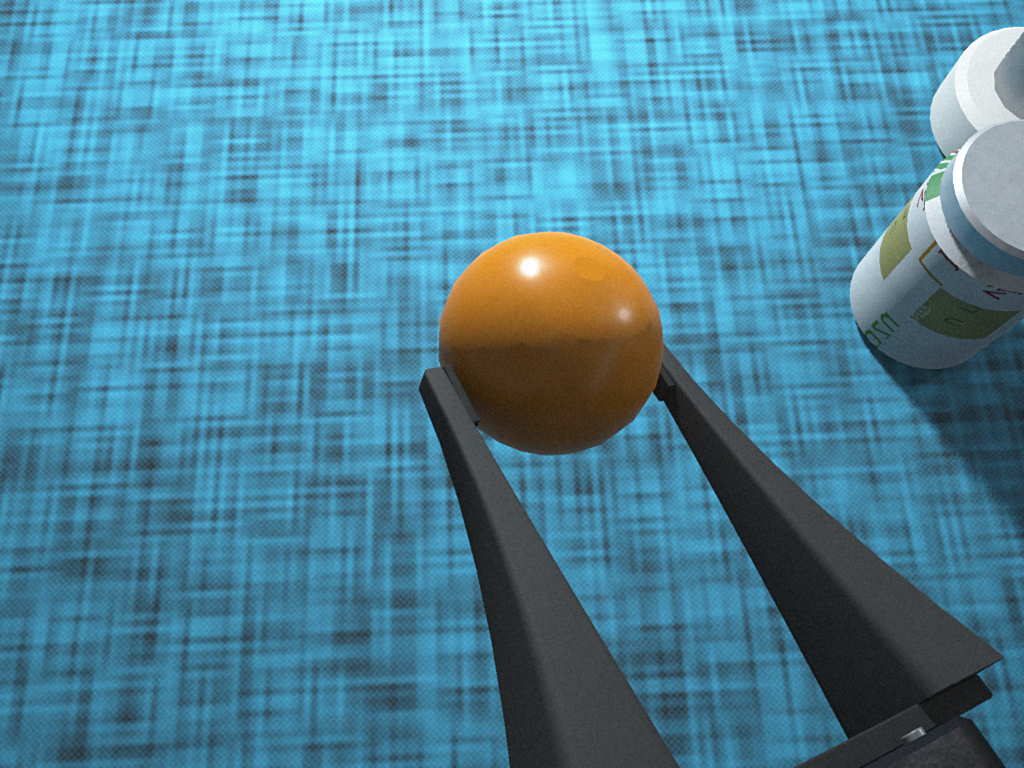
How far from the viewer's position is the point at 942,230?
0.345 meters

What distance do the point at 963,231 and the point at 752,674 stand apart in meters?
0.196

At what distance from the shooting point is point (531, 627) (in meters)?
0.181

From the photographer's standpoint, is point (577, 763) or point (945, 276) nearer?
point (577, 763)

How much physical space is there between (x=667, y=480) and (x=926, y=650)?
20.1 cm

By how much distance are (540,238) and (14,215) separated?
0.334m

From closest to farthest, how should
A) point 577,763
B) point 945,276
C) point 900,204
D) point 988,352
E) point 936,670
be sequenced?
point 577,763 < point 936,670 < point 945,276 < point 988,352 < point 900,204

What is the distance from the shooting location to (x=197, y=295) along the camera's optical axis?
431 mm

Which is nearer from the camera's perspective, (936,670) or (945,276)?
(936,670)

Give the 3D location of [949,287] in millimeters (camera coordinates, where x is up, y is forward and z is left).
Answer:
(38, 355, -174)

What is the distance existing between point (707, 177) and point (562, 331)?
0.272 metres

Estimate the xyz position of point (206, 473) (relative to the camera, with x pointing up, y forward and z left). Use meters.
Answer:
(-0.040, 0.401, 0.137)

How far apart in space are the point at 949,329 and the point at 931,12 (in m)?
0.222

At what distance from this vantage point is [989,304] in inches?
13.84

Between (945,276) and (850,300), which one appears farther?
(850,300)

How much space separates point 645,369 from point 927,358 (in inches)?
9.23

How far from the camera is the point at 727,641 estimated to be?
1.241 feet

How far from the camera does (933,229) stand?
1.140 feet

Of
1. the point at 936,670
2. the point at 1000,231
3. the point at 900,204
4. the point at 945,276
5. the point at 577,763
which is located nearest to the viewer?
the point at 577,763

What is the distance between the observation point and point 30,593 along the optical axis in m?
0.382

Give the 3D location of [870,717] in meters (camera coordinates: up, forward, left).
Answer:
(-0.079, 0.212, -0.085)

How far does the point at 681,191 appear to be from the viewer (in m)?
0.453

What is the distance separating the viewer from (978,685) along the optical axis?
20.9cm
